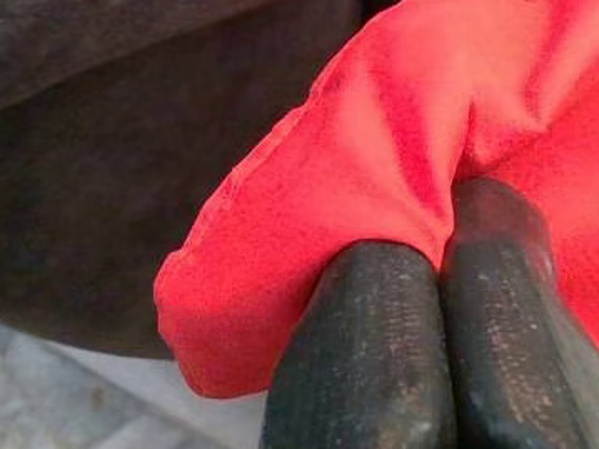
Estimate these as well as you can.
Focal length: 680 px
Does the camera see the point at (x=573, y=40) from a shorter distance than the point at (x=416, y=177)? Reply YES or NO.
NO
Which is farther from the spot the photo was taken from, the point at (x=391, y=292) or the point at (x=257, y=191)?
I'd go with the point at (x=257, y=191).
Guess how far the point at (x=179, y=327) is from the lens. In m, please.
It's 0.090 meters away.
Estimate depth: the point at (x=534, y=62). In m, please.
Maybe 0.102 meters.
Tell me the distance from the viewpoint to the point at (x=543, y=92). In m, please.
0.096 meters from the camera.
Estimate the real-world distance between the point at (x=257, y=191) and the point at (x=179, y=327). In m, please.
Around 0.021 meters, point to point.
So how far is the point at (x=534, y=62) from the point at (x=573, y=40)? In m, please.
Close to 0.009 meters.
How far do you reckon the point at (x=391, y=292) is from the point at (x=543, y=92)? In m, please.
roughly 0.049 meters
